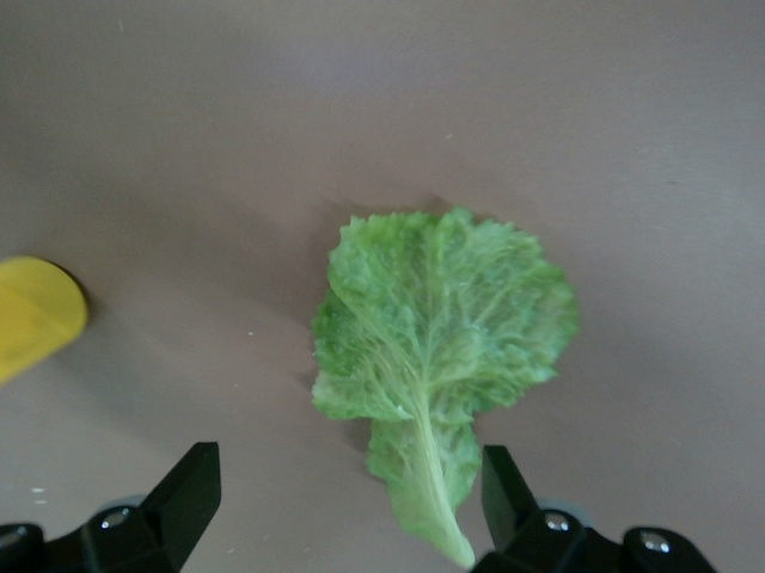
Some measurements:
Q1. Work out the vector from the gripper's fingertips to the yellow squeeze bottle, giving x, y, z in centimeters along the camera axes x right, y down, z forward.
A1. -13.9, -5.0, 3.7

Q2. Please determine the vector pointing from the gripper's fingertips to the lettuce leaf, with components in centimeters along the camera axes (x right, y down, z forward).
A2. 3.7, -4.8, 3.4

